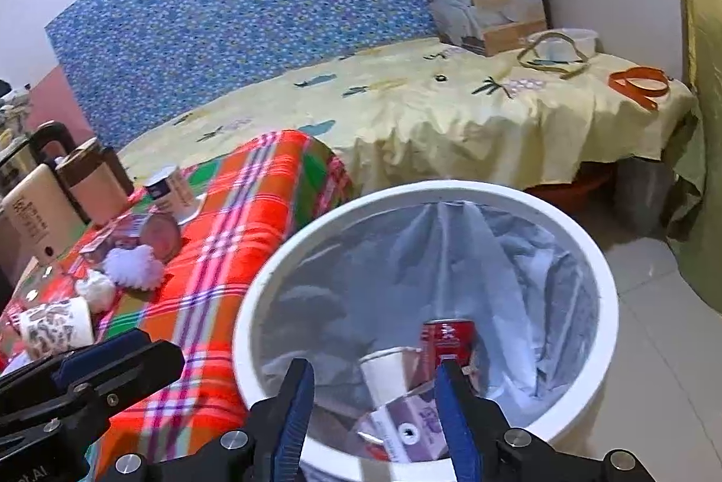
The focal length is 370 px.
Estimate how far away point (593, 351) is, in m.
0.153
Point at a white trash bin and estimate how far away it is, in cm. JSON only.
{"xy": [325, 280], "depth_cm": 30.6}
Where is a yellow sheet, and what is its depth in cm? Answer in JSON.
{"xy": [397, 123], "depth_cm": 62.6}
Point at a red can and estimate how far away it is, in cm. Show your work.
Location: (446, 340)
Edges: (422, 354), (475, 353)
Size in the image = √((475 - 422)² + (354 - 353)²) = 53 px
Real size ≈ 4.5 cm
Depth = focal length · real size / size in the image = 370 · 4.5 / 53 = 31.4 cm
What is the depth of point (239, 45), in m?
1.211
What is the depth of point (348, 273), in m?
0.317
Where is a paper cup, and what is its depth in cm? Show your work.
Location: (391, 372)
Edges: (366, 383), (420, 364)
Size in the image = √((420 - 366)² + (383 - 364)²) = 57 px
Real size ≈ 5.0 cm
Depth = focal length · real size / size in the image = 370 · 5.0 / 57 = 32.5 cm
